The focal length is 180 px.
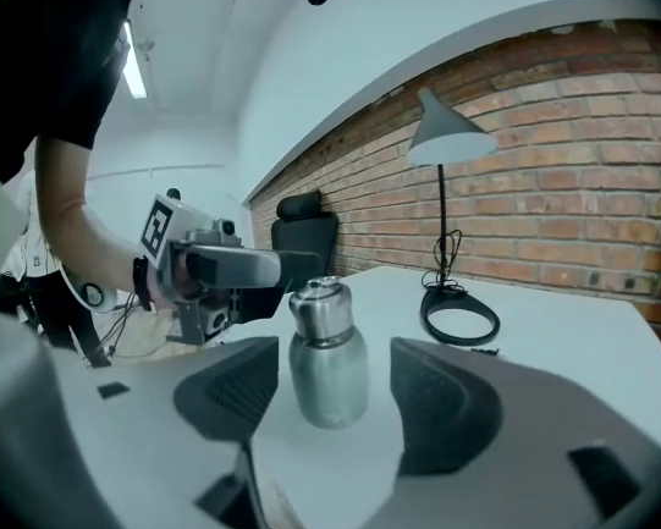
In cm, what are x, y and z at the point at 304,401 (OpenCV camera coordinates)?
(-2.2, 12.1, 14.4)

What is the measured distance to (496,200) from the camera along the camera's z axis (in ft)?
1.250

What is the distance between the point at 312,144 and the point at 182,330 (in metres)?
1.154

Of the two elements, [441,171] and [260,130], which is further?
[260,130]

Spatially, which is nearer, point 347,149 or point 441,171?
point 441,171

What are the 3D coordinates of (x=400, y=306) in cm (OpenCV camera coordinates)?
(16.1, 9.8, 41.2)

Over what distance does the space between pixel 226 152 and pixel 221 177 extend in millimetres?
511

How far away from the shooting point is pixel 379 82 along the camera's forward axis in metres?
0.444

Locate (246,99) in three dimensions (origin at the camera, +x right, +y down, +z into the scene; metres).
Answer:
(-1.232, -2.350, 1.891)

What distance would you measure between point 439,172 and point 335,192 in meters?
0.702

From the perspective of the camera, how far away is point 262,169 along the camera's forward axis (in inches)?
62.21

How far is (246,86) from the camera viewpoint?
1.963 meters

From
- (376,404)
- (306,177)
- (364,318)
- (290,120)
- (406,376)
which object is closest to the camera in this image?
(406,376)

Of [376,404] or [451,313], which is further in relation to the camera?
[451,313]

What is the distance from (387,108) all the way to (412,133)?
175 millimetres

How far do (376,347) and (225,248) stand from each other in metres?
0.267

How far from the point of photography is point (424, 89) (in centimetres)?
28.7

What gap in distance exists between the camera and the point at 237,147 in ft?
8.479

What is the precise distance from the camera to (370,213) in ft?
2.579

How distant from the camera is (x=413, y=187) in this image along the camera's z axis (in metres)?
0.585

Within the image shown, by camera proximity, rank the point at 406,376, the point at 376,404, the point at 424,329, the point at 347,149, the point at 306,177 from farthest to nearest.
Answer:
the point at 306,177
the point at 347,149
the point at 424,329
the point at 376,404
the point at 406,376

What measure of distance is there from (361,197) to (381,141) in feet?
0.872

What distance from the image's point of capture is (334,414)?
5.42 inches
